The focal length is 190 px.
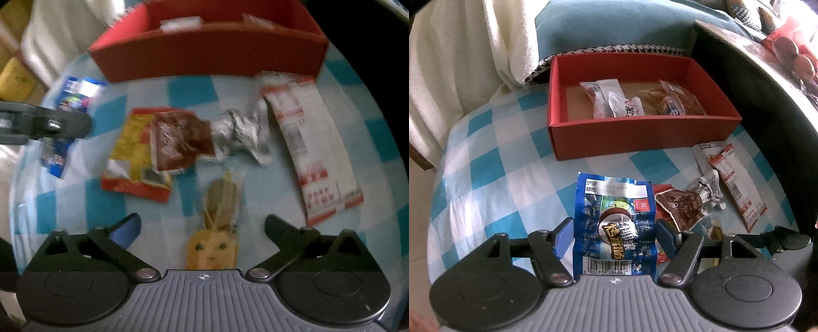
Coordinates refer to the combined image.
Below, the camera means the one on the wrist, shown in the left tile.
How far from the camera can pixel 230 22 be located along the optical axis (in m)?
0.267

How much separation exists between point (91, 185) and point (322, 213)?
229mm

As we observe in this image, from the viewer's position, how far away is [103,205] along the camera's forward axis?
0.171 m

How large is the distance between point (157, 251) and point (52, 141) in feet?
0.433

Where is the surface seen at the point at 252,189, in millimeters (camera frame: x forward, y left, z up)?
(157, -40, -14)

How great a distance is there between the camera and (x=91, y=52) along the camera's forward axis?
7.07 inches

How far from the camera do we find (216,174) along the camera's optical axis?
0.546 feet

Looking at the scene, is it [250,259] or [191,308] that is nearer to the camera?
[191,308]

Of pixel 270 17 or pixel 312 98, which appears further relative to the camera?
pixel 270 17

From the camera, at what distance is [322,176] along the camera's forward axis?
13.8cm

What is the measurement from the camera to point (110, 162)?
6.67 inches

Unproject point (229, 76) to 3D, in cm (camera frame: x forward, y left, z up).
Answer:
(20.7, -3.0, 11.5)

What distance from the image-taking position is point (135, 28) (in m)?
0.247

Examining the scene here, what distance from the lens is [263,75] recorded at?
7.18 inches

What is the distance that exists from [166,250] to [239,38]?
20.9 centimetres

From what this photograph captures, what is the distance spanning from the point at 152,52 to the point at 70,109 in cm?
11.7

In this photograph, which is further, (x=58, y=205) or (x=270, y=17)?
(x=270, y=17)
